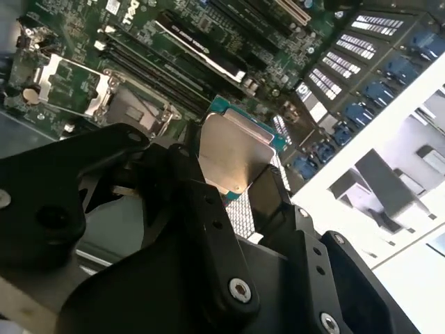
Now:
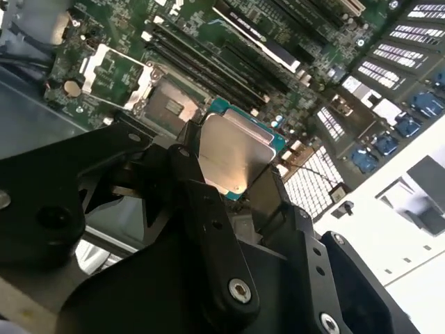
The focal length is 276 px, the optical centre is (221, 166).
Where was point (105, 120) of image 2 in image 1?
[65, 126]
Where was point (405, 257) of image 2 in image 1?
[371, 252]
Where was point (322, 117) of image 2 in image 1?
[276, 123]
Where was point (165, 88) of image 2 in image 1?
[124, 95]
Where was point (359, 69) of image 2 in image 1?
[310, 76]
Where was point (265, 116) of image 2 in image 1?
hidden
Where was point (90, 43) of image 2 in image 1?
[45, 52]
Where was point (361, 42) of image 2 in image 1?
[311, 49]
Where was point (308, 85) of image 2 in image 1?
[254, 94]
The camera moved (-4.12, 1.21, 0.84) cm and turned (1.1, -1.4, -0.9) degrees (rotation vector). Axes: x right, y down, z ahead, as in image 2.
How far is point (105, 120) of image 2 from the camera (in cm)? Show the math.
Same point in image 1: (65, 126)
Lens distortion: small
With the camera's turn undone = (65, 126) rotated by (-1.1, 1.4, 0.9) degrees = (75, 130)
Shift in x = 75 - 105 = -30 px
Pixels from centre = 75 - 221 = -146 px
Depth = (focal length * move right - pixels from centre * move ahead) / shift = (276 * (-4.12) - (-146) * 0.84) / (-30) = (-1137.12 - (-122.64)) / (-30) = -1014.48 / (-30) = 33.8 cm
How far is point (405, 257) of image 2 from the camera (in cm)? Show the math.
Same point in image 1: (371, 252)
Lens distortion: small
With the camera's turn undone = (371, 252) rotated by (-1.1, 1.4, 0.9) degrees = (379, 262)
Shift in x = 379 - 405 = -26 px
Pixels from centre = 379 - 221 = 158 px
Depth = (focal length * move right - pixels from centre * move ahead) / shift = (276 * (-4.12) - 158 * 0.84) / (-26) = (-1137.12 - 132.72) / (-26) = -1269.84 / (-26) = 48.8 cm
